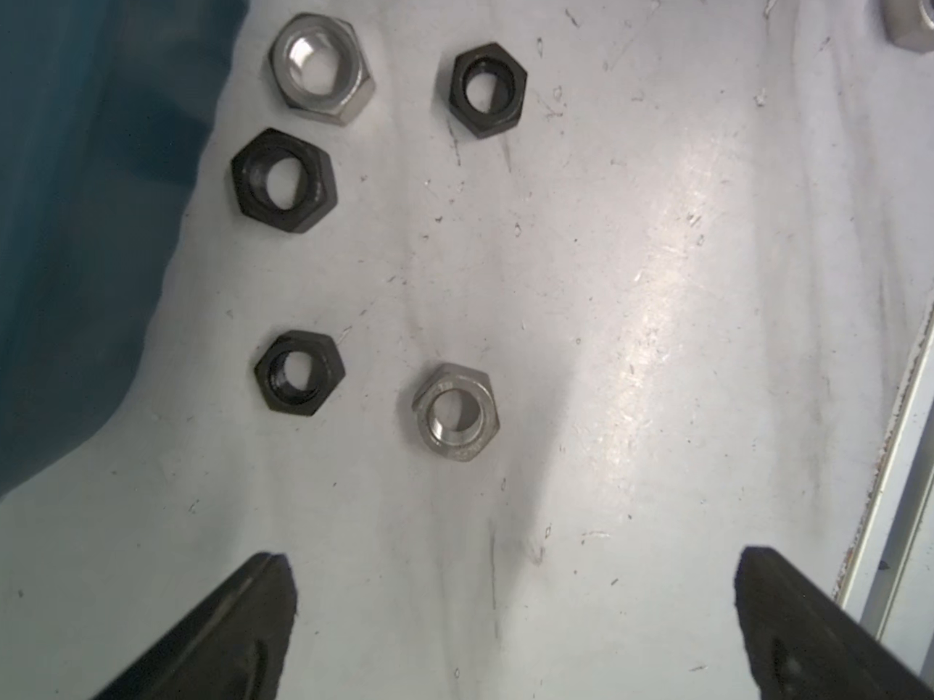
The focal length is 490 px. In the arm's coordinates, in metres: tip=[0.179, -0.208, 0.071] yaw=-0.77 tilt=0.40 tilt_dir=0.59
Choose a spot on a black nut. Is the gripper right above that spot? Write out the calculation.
Black nut: pixel (270, 147)
Going straight down, the gripper lands at: (478, 456)
Error right in the picture ≈ -0.055 m
Error up in the picture ≈ 0.083 m
Picture right, in the arm's axes = (cos(yaw), sin(yaw)) = (cos(-0.77), sin(-0.77)) = (0.718, -0.696)
Picture up, in the arm's axes = (-sin(yaw), cos(yaw)) = (0.696, 0.718)
Move = error right * picture right + error up * picture up = -0.055 * (0.718, -0.696) + 0.083 * (0.696, 0.718) = (0.018, 0.098) m
Target = tip + move = (0.179, -0.208) + (0.018, 0.098) = (0.197, -0.110) m
Distance to move = sqrt(0.018^2 + 0.098^2) = 0.100 m
Lined up (within 0.02 m)? 0.100 >= 0.02, so no
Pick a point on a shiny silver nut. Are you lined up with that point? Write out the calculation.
Shiny silver nut: pixel (455, 403)
Going straight down, the gripper lands at: (478, 456)
Error right in the picture ≈ -0.007 m
Error up in the picture ≈ 0.014 m
Picture right, in the arm's axes = (cos(yaw), sin(yaw)) = (cos(-0.77), sin(-0.77)) = (0.718, -0.696)
Picture up, in the arm's axes = (-sin(yaw), cos(yaw)) = (0.696, 0.718)
Move = error right * picture right + error up * picture up = -0.007 * (0.718, -0.696) + 0.014 * (0.696, 0.718) = (0.005, 0.015) m
Target = tip + move = (0.179, -0.208) + (0.005, 0.015) = (0.184, -0.193) m
Distance to move = sqrt(0.005^2 + 0.015^2) = 0.016 m
Lined up (within 0.02 m)? 0.016 < 0.02, so yes
